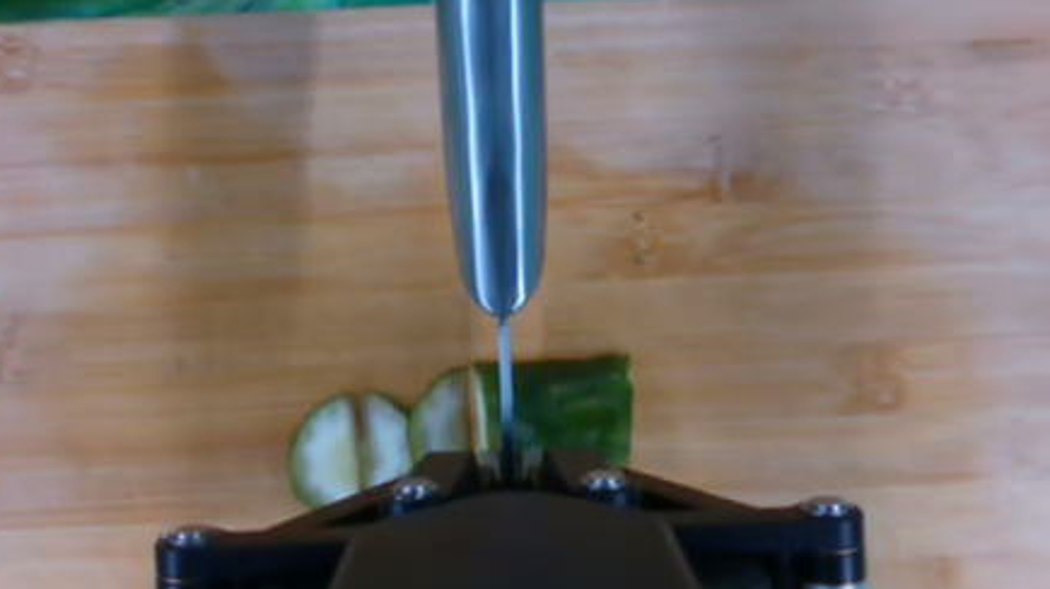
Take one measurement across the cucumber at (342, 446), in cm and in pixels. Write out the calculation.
Actual size ~ 3.4 cm
Endpoints: (290, 467), (406, 421)
Size in pixels = sqrt((406 - 290)**2 + (467 - 421)**2) = 125 px
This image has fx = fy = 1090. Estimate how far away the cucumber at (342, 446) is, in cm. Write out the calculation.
Depth = focal length * actual size / size in pixels = 1090 * 3.4 / 125 = 29.6 cm
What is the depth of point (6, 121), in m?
0.303
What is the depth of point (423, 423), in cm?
29.6
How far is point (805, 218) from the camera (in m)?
0.300
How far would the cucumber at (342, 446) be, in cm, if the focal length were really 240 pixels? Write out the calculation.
Depth = focal length * actual size / size in pixels = 240 * 3.4 / 125 = 6.5 cm
